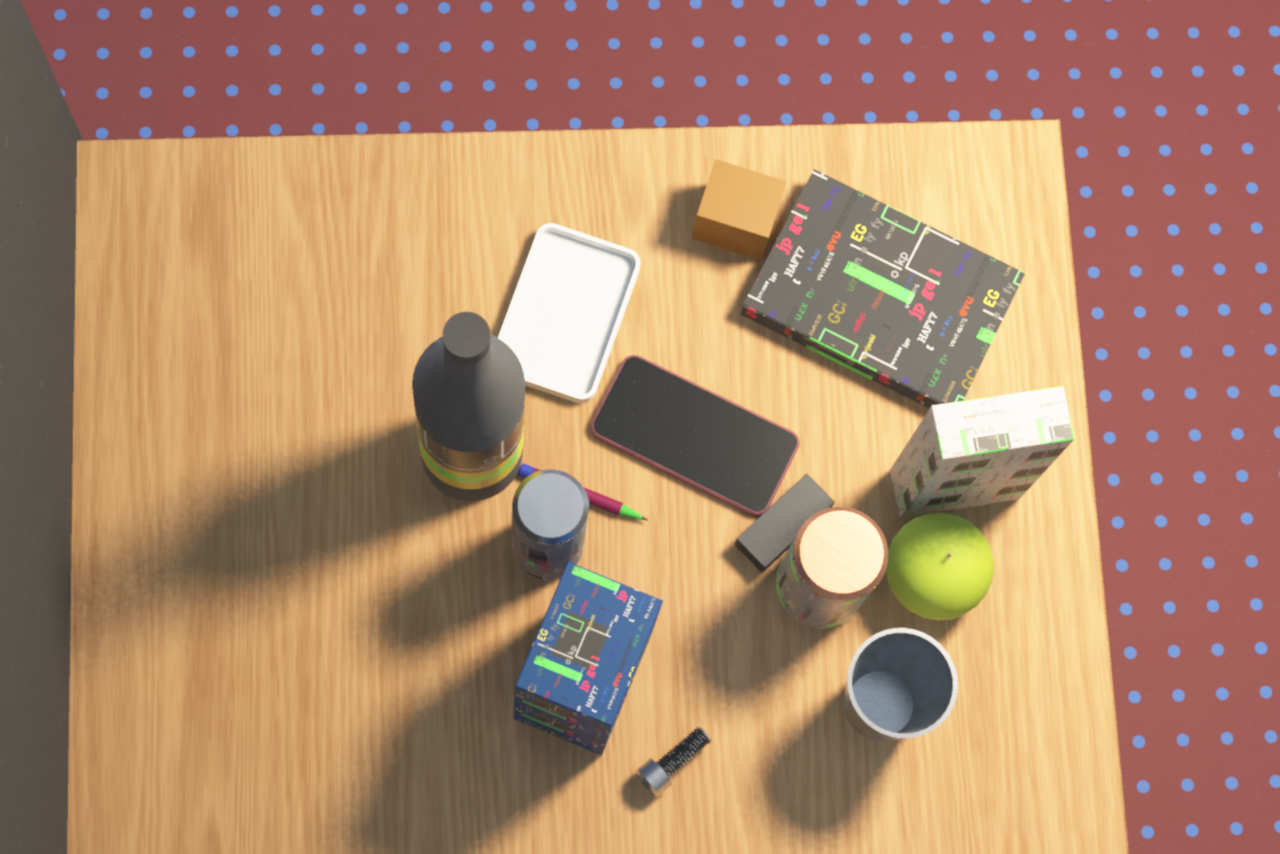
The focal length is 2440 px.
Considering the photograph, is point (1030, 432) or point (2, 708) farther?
point (1030, 432)

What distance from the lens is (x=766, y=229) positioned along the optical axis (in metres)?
1.816

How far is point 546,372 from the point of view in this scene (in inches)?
72.09

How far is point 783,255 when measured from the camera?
72.54 inches

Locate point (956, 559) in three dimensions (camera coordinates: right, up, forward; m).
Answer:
(0.226, -0.095, 1.741)

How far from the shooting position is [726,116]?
8.689 feet

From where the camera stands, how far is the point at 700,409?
1.825 metres

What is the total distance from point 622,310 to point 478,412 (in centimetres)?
26.0

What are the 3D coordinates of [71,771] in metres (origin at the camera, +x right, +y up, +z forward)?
(-0.406, -0.246, 1.740)

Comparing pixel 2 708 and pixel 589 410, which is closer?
pixel 2 708

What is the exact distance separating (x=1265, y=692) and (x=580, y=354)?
102.6 cm

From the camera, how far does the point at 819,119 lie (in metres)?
2.653

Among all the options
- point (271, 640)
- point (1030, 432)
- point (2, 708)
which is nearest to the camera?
point (2, 708)

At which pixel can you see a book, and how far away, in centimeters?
[882, 293], 183.9 centimeters

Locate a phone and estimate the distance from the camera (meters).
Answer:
(695,435), 1.820 meters

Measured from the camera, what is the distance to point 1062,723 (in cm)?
178.8

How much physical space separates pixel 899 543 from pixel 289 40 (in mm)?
1163

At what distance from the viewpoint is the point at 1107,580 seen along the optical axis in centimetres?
254.0

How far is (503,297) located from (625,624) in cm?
33.1
